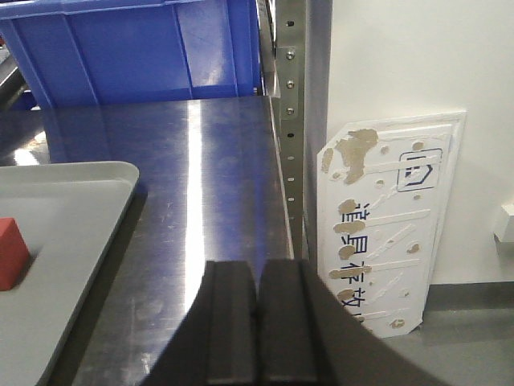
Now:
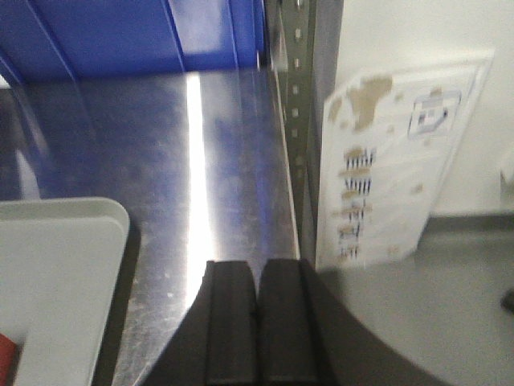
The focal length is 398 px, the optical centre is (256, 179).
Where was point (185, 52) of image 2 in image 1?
[193, 83]
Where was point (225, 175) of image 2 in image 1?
[223, 156]
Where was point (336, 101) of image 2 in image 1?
[327, 152]
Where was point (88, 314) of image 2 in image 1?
[93, 238]
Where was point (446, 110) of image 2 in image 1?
[430, 165]
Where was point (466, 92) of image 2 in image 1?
[446, 149]
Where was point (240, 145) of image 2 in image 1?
[237, 137]
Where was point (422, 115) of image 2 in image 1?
[409, 168]
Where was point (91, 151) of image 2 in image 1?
[106, 143]
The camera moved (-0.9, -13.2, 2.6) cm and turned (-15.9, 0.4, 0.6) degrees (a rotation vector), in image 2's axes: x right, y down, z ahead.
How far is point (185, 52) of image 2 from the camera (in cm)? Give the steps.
In image 1: (193, 83)
Lens distortion: small
With the camera's turn undone = (193, 83) rotated by (15.9, -0.4, -0.6) degrees = (181, -45)
Disparity in y = -45 - 52 = -97 px
Pixels from centre = -45 - 179 = -224 px
Depth = (focal length * move down - pixels from centre * move ahead) / disparity = (398 * (-13.2) - (-224) * 2.6) / (-97) = (-5253.6 - (-582.4)) / (-97) = -4671.2 / (-97) = 48.2 cm
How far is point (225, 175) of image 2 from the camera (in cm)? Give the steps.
In image 1: (223, 156)
Lens distortion: small
With the camera's turn undone = (223, 156) rotated by (15.9, -0.4, -0.6) degrees = (217, 41)
Disparity in y = 41 - 175 = -134 px
Pixels from centre = 41 - 179 = -138 px
Depth = (focal length * move down - pixels from centre * move ahead) / disparity = (398 * (-13.2) - (-138) * 2.6) / (-134) = (-5253.6 - (-358.8)) / (-134) = -4894.8 / (-134) = 36.5 cm
